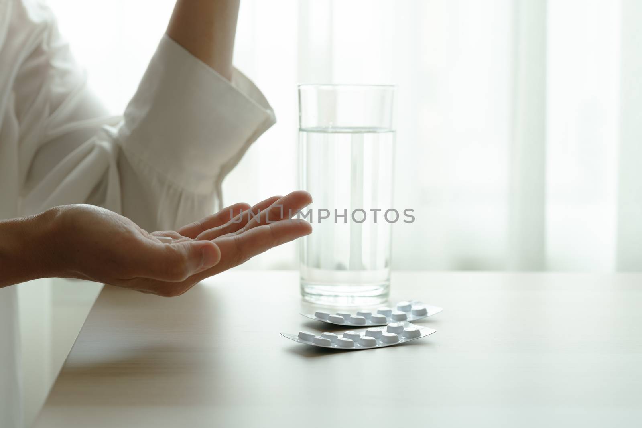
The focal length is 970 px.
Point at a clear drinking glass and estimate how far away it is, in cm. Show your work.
Pixel: (346, 192)
Edge pixels: (345, 86), (346, 304)
Size in the image = √((346 - 345)² + (304 - 86)²) = 218 px
True size ≈ 14.1 cm
Depth = focal length × true size / size in the image = 970 × 14.1 / 218 = 62.7 cm
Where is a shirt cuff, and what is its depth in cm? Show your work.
Pixel: (192, 119)
Edge pixels: (129, 104), (260, 134)
Size in the image = √((260 - 129)² + (134 - 104)²) = 134 px
True size ≈ 9.9 cm
Depth = focal length × true size / size in the image = 970 × 9.9 / 134 = 71.7 cm
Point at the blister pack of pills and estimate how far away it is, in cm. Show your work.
Pixel: (363, 337)
Edge pixels: (284, 335), (435, 330)
Size in the image = √((435 - 284)² + (335 - 330)²) = 151 px
True size ≈ 8.5 cm
Depth = focal length × true size / size in the image = 970 × 8.5 / 151 = 54.6 cm
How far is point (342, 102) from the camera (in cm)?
61.4
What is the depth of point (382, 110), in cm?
62.1
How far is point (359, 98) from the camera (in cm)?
61.4
